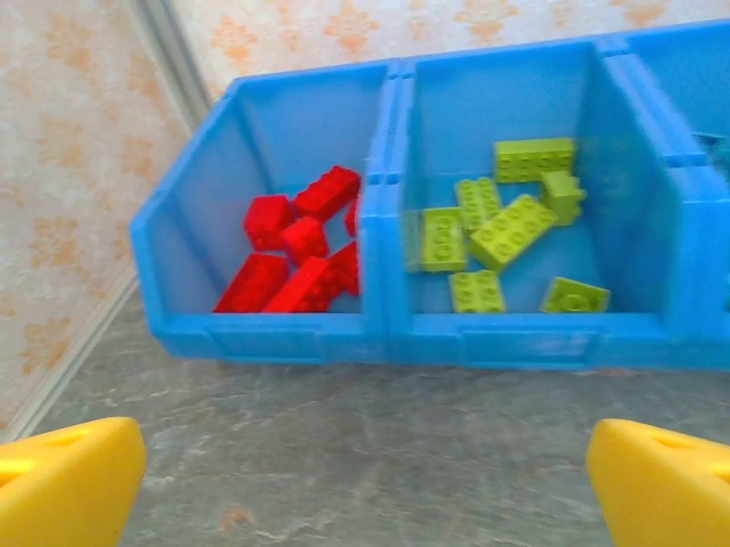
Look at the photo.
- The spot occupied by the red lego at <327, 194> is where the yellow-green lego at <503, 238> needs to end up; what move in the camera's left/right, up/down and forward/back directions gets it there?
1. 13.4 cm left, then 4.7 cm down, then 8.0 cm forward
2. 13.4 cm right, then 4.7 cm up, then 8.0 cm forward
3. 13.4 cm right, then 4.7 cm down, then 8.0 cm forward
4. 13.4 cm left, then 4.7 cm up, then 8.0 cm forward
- 4. 13.4 cm left, then 4.7 cm up, then 8.0 cm forward
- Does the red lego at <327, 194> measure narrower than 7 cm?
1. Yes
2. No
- 1. Yes
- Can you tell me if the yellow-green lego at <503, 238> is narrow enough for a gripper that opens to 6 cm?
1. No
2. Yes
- 2. Yes
